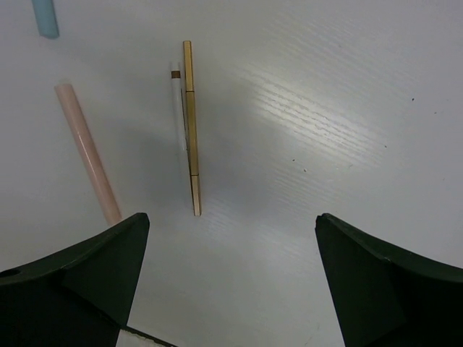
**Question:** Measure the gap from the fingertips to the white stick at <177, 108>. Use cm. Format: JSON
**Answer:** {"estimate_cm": 13.4}

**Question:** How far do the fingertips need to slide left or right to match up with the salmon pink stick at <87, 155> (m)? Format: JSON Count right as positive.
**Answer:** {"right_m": -0.131}

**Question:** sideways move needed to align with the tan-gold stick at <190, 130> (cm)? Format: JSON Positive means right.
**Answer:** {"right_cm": -3.6}

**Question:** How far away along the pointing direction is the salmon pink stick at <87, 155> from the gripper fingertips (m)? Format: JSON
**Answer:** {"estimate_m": 0.103}

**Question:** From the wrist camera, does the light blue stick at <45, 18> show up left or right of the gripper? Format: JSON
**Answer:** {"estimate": "left"}

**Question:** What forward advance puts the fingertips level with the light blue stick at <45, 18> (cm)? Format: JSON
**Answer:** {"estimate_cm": 16.6}

